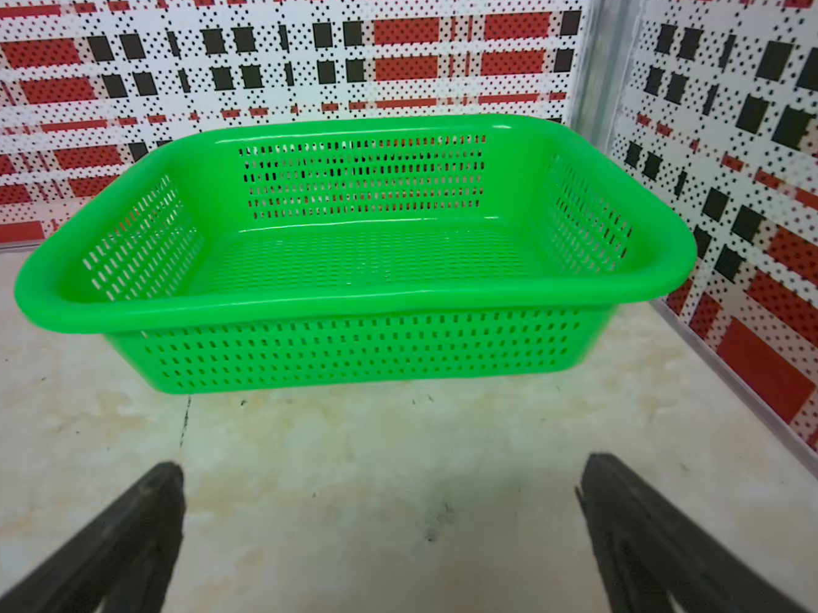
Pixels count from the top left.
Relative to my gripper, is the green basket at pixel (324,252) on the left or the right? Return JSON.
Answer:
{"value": "left"}
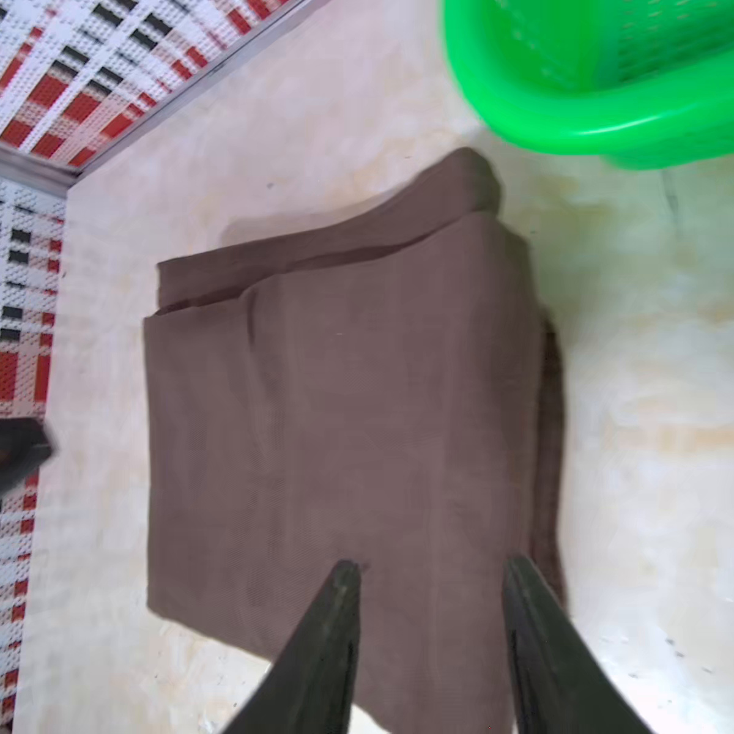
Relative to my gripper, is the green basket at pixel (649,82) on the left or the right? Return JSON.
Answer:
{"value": "right"}
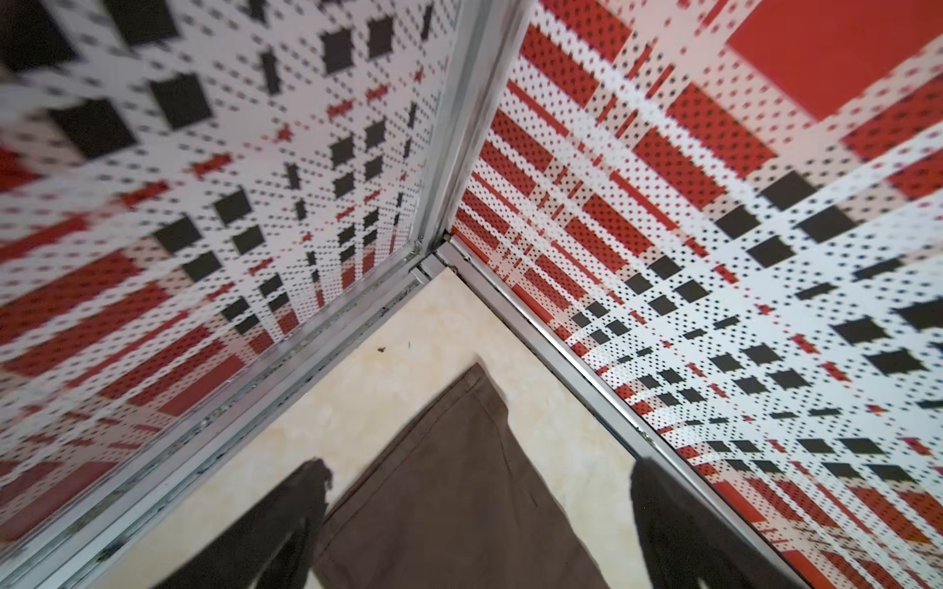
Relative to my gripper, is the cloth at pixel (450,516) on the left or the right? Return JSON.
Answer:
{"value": "left"}
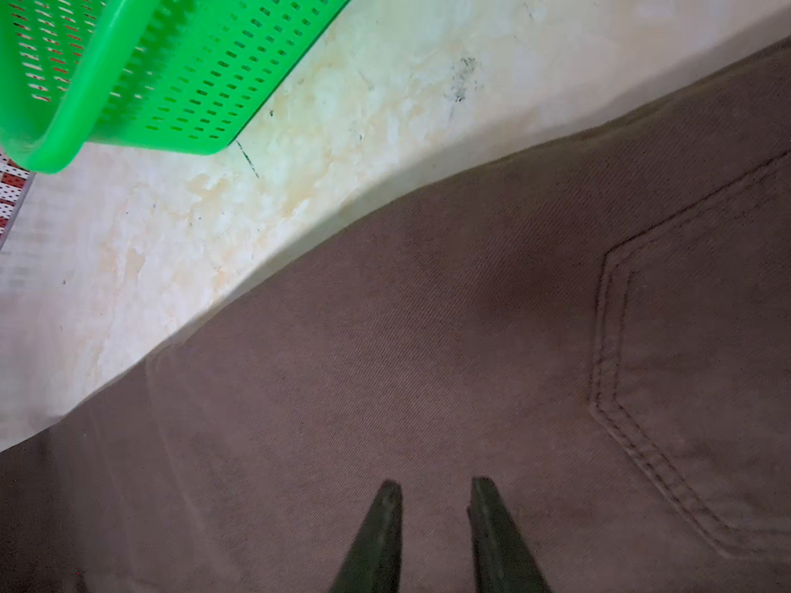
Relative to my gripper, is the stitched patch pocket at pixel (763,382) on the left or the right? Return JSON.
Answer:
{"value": "right"}
